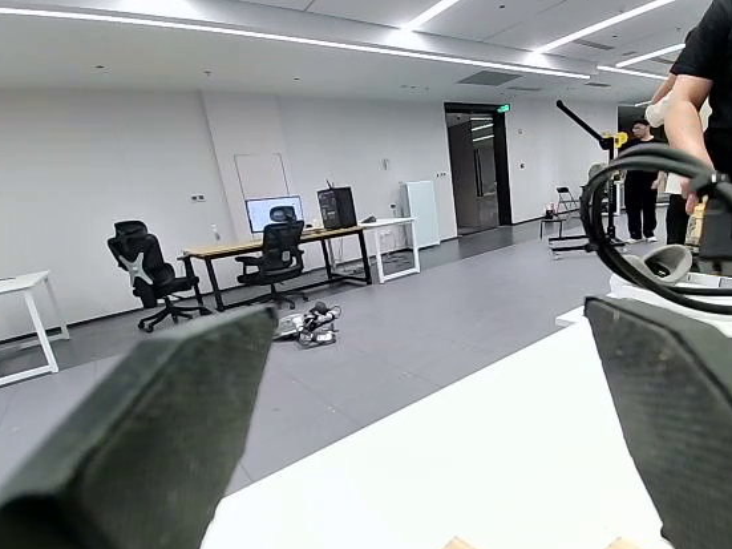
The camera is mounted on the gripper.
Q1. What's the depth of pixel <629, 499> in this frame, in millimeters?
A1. approx. 344 millimeters

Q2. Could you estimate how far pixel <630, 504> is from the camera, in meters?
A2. approx. 0.339 meters

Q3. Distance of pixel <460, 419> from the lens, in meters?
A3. approx. 0.512 meters

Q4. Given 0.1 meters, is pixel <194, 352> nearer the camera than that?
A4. yes

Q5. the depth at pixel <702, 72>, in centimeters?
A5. approx. 101.4 centimeters

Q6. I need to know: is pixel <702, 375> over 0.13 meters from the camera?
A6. no

